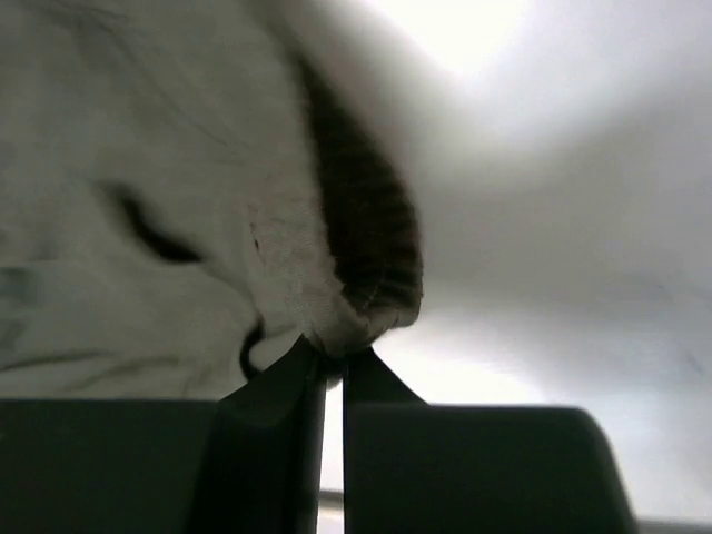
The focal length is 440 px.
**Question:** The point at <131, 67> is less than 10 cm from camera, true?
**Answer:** no

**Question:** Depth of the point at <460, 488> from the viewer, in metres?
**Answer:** 0.030 m

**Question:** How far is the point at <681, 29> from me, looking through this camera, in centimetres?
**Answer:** 9.3 cm

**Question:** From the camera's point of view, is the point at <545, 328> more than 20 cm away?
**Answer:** no

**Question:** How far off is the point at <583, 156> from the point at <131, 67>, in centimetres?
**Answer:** 15.3 cm

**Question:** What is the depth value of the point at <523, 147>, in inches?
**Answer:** 4.8 in

